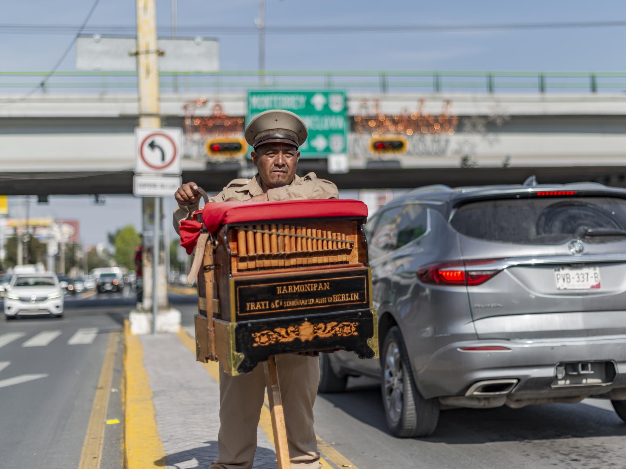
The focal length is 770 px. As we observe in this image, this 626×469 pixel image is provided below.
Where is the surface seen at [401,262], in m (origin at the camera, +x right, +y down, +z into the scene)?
(0.67, 0.21, 5.83)

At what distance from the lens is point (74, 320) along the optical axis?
21012 mm

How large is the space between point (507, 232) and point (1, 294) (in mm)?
43036

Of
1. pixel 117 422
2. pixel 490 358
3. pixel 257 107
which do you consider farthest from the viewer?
pixel 257 107

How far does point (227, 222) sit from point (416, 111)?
21.7 m

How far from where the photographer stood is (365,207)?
315 cm

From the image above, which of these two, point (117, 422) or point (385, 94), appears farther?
point (385, 94)

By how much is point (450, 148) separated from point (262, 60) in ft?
99.9

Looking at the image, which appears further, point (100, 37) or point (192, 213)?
point (100, 37)

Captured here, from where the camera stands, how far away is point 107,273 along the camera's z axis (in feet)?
177

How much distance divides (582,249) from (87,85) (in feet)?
65.1

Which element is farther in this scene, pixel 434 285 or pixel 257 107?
pixel 257 107

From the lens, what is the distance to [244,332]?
9.51 ft

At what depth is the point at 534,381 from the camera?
4892mm

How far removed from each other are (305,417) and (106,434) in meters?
3.11

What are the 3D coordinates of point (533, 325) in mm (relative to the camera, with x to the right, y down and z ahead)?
(1416, 587, 4931)

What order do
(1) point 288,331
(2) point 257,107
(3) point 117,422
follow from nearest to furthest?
1. (1) point 288,331
2. (3) point 117,422
3. (2) point 257,107

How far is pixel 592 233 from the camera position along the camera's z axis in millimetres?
5129

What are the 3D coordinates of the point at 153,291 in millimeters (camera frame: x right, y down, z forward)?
(-2643, 950, 12731)

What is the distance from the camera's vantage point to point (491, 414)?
6.66 meters

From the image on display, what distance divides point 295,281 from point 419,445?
2.89m

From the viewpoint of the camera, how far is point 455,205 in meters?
5.41

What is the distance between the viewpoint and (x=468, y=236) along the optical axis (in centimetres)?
517
